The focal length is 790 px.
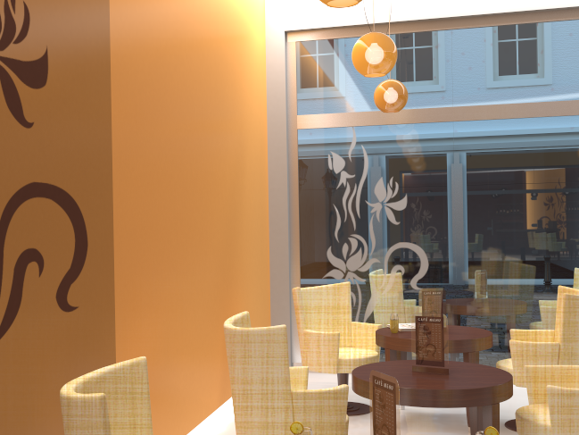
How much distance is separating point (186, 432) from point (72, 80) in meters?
2.68

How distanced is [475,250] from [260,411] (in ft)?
14.0

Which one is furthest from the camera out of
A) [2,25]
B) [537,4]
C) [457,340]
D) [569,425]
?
[537,4]

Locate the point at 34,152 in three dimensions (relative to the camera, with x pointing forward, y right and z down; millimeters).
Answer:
(3370, -1110, -284)

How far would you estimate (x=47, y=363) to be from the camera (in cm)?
345

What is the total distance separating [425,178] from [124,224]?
14.0 feet

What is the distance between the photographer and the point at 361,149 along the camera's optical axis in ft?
26.5

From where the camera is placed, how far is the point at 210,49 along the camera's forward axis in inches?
242

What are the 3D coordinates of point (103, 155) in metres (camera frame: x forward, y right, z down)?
(4.10, -0.98, -0.32)

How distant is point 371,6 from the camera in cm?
796

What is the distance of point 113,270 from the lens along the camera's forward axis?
4195mm

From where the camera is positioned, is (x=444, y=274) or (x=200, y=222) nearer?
(x=200, y=222)

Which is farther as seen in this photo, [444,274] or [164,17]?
[444,274]

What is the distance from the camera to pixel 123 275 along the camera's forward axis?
4.33 metres

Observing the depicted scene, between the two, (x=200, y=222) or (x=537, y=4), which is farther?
(x=537, y=4)

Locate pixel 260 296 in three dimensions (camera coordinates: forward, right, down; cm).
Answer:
(771, -28, 77)

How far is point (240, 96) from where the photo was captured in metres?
7.06

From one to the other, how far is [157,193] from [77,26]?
4.43 feet

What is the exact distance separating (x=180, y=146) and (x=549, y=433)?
113 inches

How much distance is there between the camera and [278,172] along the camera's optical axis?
8.13 metres

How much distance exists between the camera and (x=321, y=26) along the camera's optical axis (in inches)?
317

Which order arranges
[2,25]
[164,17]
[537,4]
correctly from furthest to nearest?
[537,4], [164,17], [2,25]

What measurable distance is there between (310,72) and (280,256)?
75.1 inches
